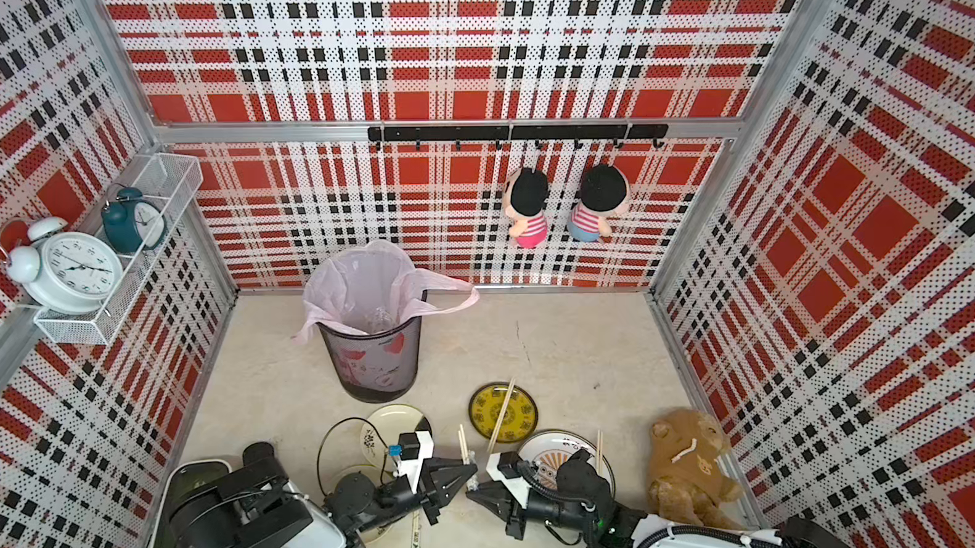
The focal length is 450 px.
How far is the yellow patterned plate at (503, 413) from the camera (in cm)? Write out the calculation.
Real size ≈ 15.3 cm
Edges: (468, 413), (538, 413)
Size in the image = 538 - 468 = 70 px
Distance from the camera = focal length × real size / size in the image = 450 × 15.3 / 70 = 98.4 cm
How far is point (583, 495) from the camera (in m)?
0.619
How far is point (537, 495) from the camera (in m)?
0.708
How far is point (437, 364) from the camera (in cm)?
107.9
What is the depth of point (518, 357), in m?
1.092
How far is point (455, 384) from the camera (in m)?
1.051
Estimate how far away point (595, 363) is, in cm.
108.5
